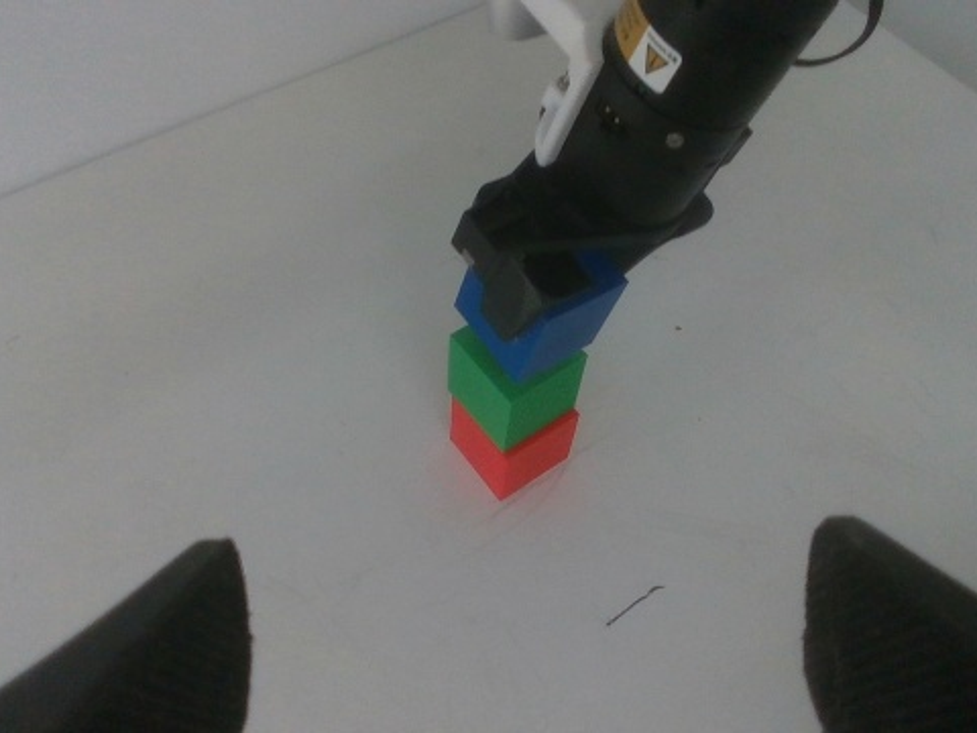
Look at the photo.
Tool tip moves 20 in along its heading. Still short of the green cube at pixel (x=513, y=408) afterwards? no
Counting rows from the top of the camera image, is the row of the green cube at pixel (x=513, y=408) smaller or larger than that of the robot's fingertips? smaller
